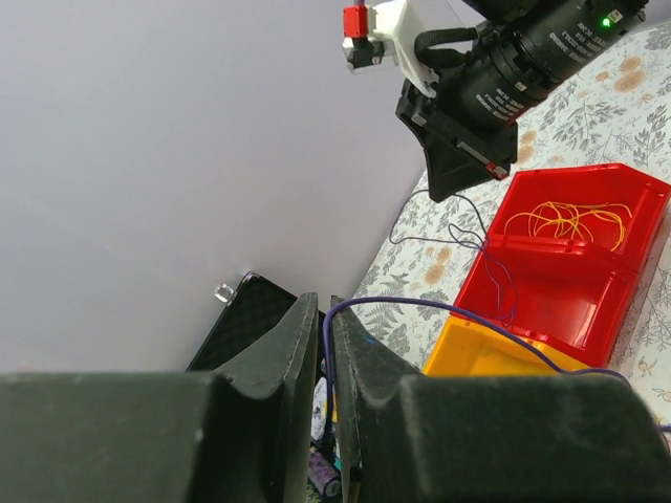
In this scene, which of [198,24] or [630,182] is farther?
[198,24]

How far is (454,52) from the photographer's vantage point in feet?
0.962

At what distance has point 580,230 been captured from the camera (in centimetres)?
56.2

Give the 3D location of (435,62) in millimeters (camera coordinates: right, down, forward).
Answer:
(77, -137, 291)

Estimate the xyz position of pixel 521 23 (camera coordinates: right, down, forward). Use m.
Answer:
(0.119, -0.142, 0.248)

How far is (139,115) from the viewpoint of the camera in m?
0.627

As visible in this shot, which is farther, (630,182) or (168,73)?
(168,73)

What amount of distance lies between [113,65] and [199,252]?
1.012ft

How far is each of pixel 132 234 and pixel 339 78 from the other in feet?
1.555

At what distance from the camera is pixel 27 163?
1.855 ft

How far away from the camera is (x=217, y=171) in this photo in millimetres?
698

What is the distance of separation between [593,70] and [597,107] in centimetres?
9.5

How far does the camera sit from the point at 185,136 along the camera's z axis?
2.180 feet

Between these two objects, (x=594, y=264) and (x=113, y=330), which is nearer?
(x=594, y=264)

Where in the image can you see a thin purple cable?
(419, 302)

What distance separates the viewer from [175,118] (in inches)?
25.71

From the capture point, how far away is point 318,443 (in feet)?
2.259

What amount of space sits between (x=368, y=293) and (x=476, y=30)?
61.2 cm
